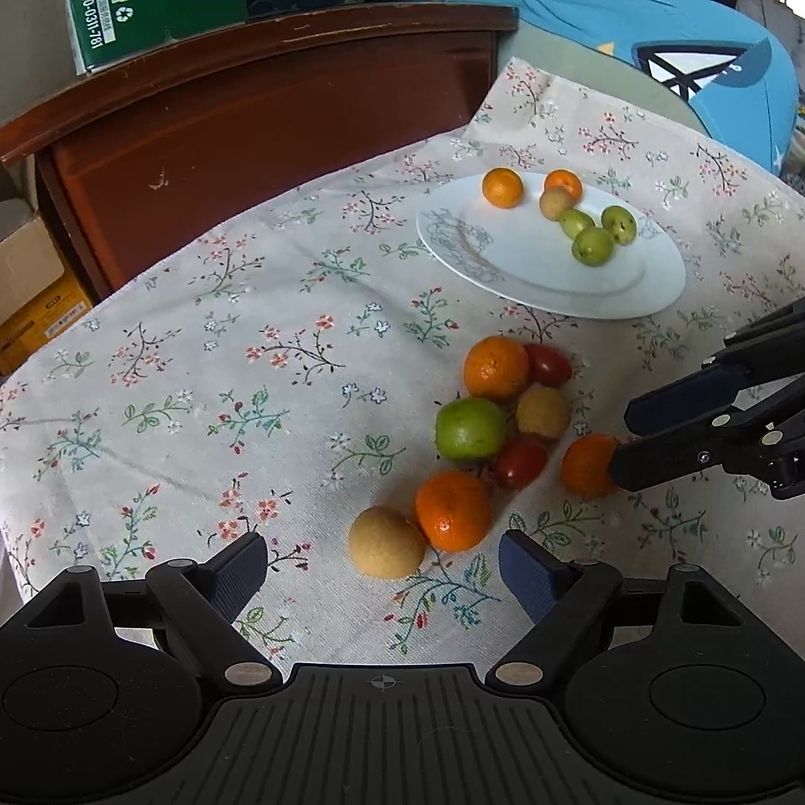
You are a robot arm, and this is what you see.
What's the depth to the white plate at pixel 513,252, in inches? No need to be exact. About 12 inches from the camera.
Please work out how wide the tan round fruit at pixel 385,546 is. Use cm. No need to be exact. It's about 3 centimetres across.
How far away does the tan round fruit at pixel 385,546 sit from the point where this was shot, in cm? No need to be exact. Depth: 17 centimetres.
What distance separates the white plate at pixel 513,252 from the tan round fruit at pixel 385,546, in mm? Just about 231 millimetres.
